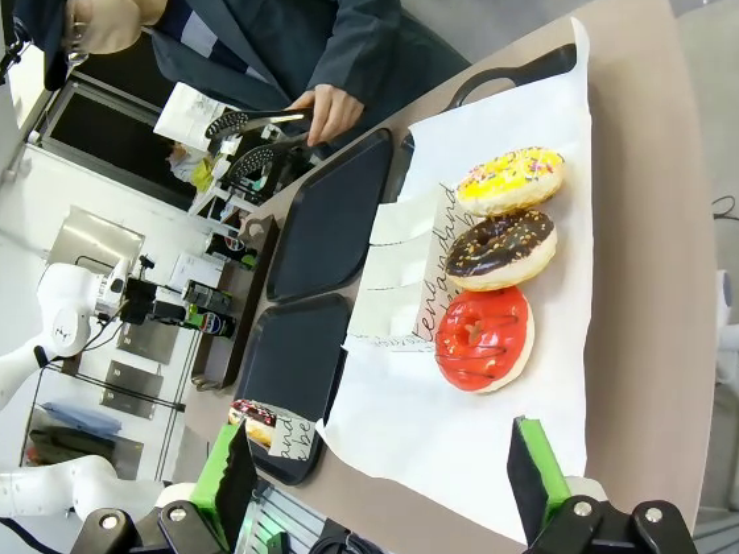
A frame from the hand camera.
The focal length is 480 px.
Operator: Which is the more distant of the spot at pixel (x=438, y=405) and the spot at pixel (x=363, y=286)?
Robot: The spot at pixel (x=363, y=286)
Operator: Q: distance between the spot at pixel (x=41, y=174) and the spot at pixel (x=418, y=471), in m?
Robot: ~4.416 m
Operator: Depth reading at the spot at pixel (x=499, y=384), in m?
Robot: ~0.343 m
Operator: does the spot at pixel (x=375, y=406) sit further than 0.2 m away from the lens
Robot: Yes
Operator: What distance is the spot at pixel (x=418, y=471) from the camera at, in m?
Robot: ~0.373 m
